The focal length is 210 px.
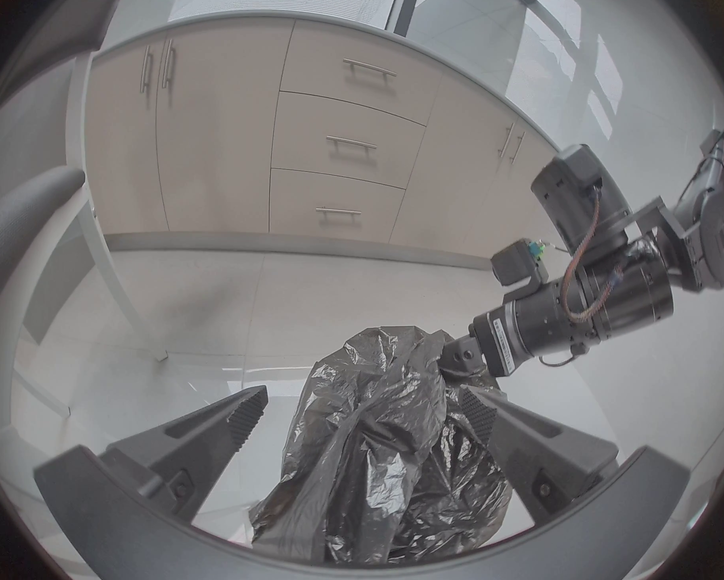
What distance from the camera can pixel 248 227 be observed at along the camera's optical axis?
2.061 feet

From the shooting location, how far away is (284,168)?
0.536 m

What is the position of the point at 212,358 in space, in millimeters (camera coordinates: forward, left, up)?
(404, 351, -161)

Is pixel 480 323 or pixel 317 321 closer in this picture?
pixel 480 323

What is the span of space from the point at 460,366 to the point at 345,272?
0.662 m

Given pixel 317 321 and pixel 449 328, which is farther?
pixel 449 328

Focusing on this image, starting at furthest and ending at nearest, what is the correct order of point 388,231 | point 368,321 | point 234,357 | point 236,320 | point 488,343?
point 388,231 > point 368,321 > point 236,320 > point 234,357 > point 488,343

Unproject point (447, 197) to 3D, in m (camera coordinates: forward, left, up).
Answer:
(0.720, -0.332, 0.358)

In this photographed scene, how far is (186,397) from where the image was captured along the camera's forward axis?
318 millimetres

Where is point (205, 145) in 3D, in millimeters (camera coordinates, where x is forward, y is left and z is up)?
(419, 446, 414)

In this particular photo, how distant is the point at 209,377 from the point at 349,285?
20.22 inches

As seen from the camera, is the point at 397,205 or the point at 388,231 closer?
the point at 397,205

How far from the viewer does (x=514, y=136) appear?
57.6 centimetres

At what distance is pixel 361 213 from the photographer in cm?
70.0

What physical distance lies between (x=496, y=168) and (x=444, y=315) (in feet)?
2.077

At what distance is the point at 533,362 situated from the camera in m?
0.635

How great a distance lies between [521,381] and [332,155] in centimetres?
94.9

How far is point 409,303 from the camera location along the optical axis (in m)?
0.735

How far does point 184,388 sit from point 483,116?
1165mm

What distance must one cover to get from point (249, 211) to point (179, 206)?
24.8 centimetres

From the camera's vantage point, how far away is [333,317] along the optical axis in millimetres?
601

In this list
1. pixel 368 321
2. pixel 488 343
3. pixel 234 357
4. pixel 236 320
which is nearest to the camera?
pixel 488 343

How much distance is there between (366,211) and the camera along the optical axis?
0.697m
